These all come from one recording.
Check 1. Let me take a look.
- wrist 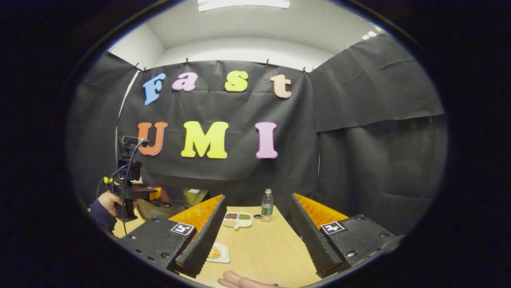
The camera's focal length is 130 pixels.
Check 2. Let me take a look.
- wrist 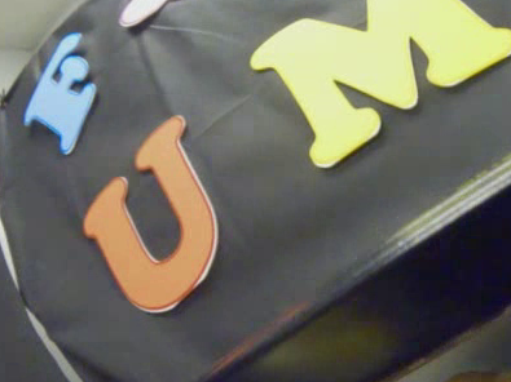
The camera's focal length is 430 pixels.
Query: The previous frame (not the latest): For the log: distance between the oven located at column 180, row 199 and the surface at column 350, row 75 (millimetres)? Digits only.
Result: 1282
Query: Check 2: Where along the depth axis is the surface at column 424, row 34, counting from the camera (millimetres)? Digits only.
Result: 557
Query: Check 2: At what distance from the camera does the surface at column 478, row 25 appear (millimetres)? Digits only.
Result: 515
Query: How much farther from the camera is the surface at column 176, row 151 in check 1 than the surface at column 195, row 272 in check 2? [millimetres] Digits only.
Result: 136
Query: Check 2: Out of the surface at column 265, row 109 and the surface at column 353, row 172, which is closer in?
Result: surface at column 353, row 172
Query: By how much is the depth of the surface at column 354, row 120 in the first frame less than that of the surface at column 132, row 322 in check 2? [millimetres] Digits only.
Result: 183
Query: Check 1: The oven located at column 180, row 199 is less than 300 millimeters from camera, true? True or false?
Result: False.
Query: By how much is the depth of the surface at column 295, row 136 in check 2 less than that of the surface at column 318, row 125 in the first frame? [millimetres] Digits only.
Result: 328
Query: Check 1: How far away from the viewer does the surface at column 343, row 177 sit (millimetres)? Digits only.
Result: 666
